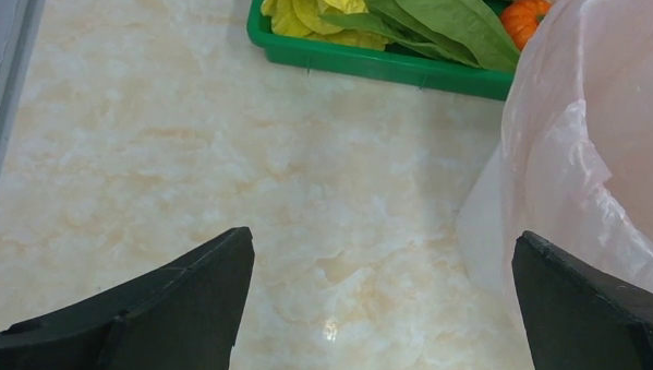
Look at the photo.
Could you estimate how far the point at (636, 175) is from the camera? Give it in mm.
326 millimeters

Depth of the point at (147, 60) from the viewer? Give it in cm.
51.9 centimeters

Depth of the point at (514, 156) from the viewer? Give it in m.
0.235 meters

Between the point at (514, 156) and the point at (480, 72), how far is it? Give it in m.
0.251 meters

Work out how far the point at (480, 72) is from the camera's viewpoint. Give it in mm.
459 millimeters

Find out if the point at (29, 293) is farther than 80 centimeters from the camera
no

